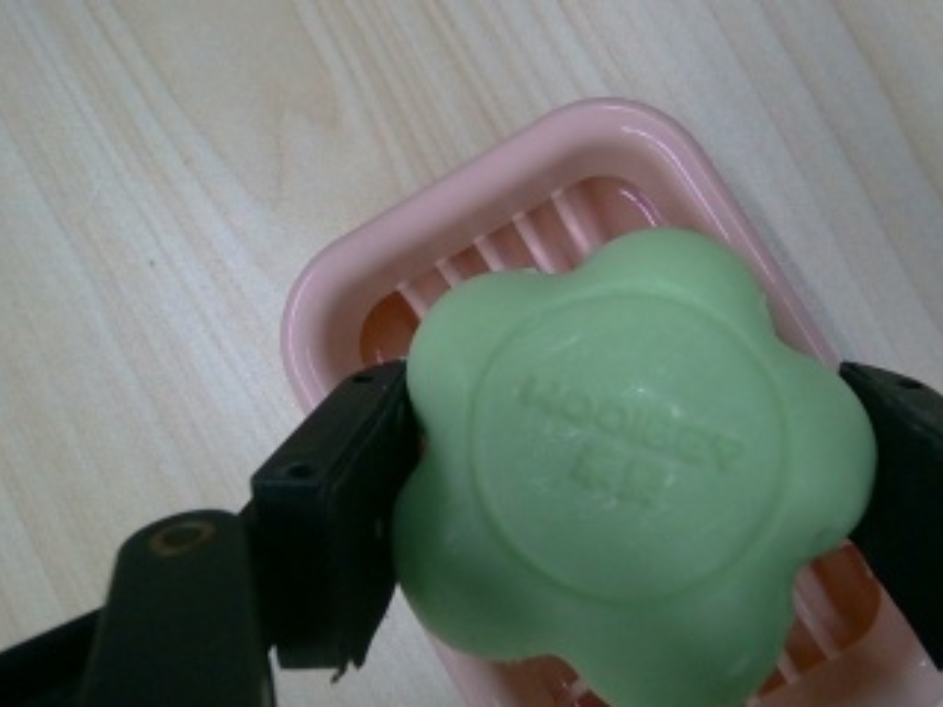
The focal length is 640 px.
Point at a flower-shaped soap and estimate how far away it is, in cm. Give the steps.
Position in the image: (646, 466)
Edge pixels: (428, 446), (868, 488)
Size in the image = √((868 − 428)² + (488 − 446)²) = 442 px
Real size ≈ 5.3 cm
Depth = focal length × real size ÷ size in the image = 640 × 5.3 ÷ 442 = 7.7 cm
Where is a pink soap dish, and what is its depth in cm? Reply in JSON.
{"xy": [599, 175], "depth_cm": 11.9}
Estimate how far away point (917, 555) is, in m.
0.077
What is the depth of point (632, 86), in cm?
14.5
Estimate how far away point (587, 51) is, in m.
0.146
